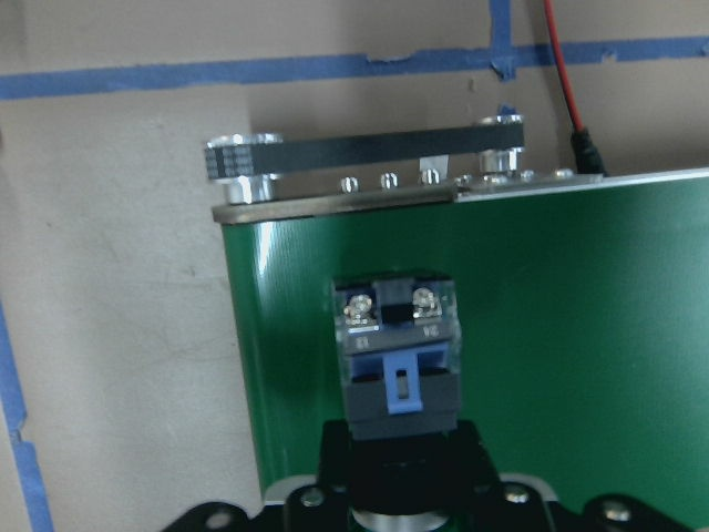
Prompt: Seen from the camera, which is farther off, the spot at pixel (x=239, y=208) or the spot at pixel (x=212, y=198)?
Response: spot at pixel (x=212, y=198)

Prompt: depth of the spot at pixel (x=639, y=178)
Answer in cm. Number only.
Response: 18.1

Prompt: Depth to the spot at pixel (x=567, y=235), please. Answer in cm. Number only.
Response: 18.0

